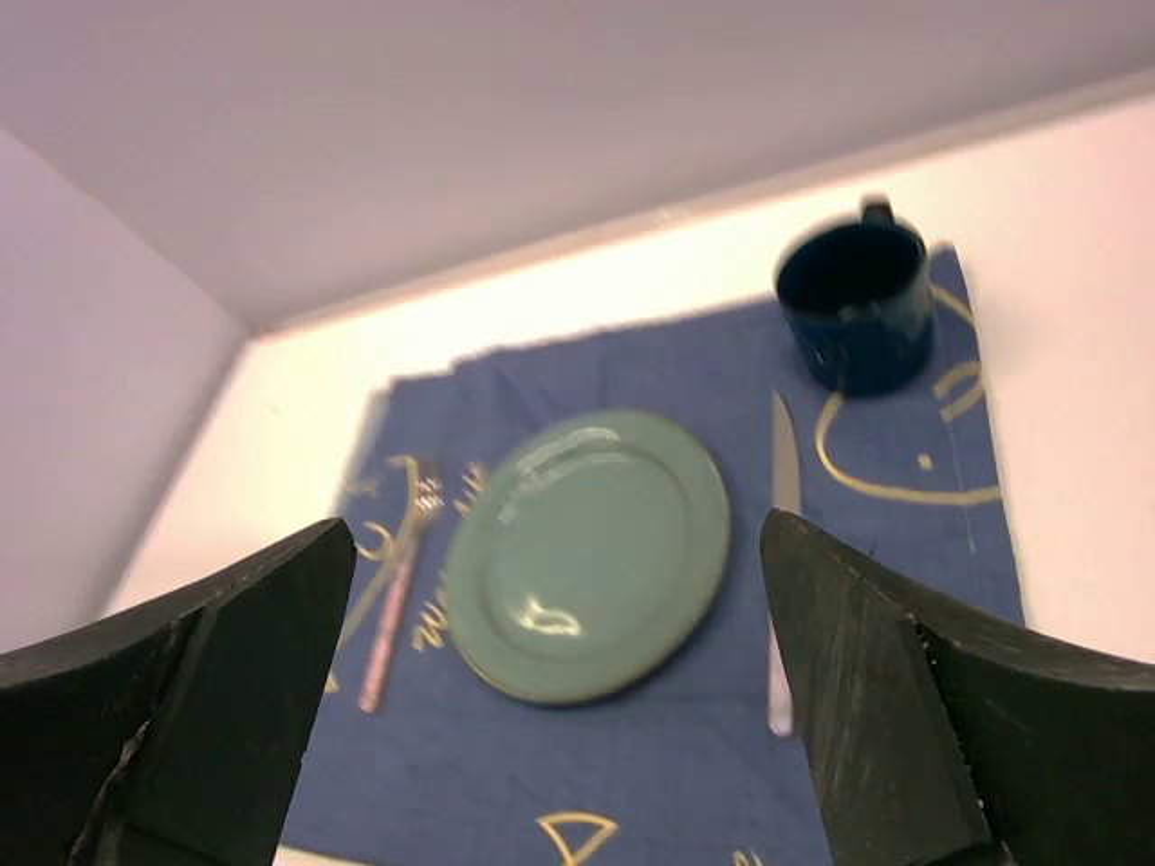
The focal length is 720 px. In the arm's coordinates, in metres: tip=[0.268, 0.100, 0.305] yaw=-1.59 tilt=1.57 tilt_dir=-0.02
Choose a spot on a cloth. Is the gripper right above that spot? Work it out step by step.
Cloth: pixel (668, 774)
Going straight down, the gripper lands at: (844, 810)
Gap right in the image ≈ -0.089 m
Gap up in the image ≈ 0.028 m
Image right, in the arm's axes = (cos(yaw), sin(yaw)) = (cos(-1.59), sin(-1.59)) = (-0.019, -1.000)
Image up, in the arm's axes = (-sin(yaw), cos(yaw)) = (1.000, -0.019)
Move = gap right × image right + gap up × image up = -0.089 × (-0.019, -1.000) + 0.028 × (1.000, -0.019) = (0.030, 0.088) m
Goal = tip + move = (0.268, 0.100) + (0.030, 0.088) = (0.298, 0.188) m
Distance to move = √(0.030² + 0.088²) = 0.093 m
Lined up (within 0.02 m)? 0.093 ≥ 0.02, so no
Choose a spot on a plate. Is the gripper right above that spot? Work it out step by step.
Plate: pixel (587, 554)
Going straight down, the gripper lands at: (844, 810)
Gap right in the image ≈ -0.132 m
Gap up in the image ≈ 0.175 m
Image right, in the arm's axes = (cos(yaw), sin(yaw)) = (cos(-1.59), sin(-1.59)) = (-0.019, -1.000)
Image up, in the arm's axes = (-sin(yaw), cos(yaw)) = (1.000, -0.019)
Move = gap right × image right + gap up × image up = -0.132 × (-0.019, -1.000) + 0.175 × (1.000, -0.019) = (0.178, 0.129) m
Goal = tip + move = (0.268, 0.100) + (0.178, 0.129) = (0.446, 0.229) m
Distance to move = √(0.178² + 0.129²) = 0.220 m
Lined up (within 0.02 m)? 0.220 ≥ 0.02, so no
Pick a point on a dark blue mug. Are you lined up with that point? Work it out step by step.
Dark blue mug: pixel (885, 325)
Going straight down, the gripper lands at: (844, 810)
Gap right in the image ≈ 0.094 m
Gap up in the image ≈ 0.241 m
Image right, in the arm's axes = (cos(yaw), sin(yaw)) = (cos(-1.59), sin(-1.59)) = (-0.019, -1.000)
Image up, in the arm's axes = (-sin(yaw), cos(yaw)) = (1.000, -0.019)
Move = gap right × image right + gap up × image up = 0.094 × (-0.019, -1.000) + 0.241 × (1.000, -0.019) = (0.239, -0.099) m
Goal = tip + move = (0.268, 0.100) + (0.239, -0.099) = (0.507, 0.001) m
Distance to move = √(0.239² + (-0.099)²) = 0.259 m
Lined up (within 0.02 m)? 0.259 ≥ 0.02, so no
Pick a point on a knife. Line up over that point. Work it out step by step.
Knife: pixel (784, 446)
Going straight down, the gripper lands at: (844, 810)
Gap right in the image ≈ 0.014 m, after correcting for the viewing angle (in raw pixels, the point is left of the landing spot)
Gap up in the image ≈ 0.219 m
Image right, in the arm's axes = (cos(yaw), sin(yaw)) = (cos(-1.59), sin(-1.59)) = (-0.019, -1.000)
Image up, in the arm's axes = (-sin(yaw), cos(yaw)) = (1.000, -0.019)
Move = gap right × image right + gap up × image up = 0.014 × (-0.019, -1.000) + 0.219 × (1.000, -0.019) = (0.219, -0.018) m
Goal = tip + move = (0.268, 0.100) + (0.219, -0.018) = (0.487, 0.082) m
Distance to move = √(0.219² + (-0.018)²) = 0.220 m
Lined up to begin with (within 0.02 m)? 0.220 ≥ 0.02, so no
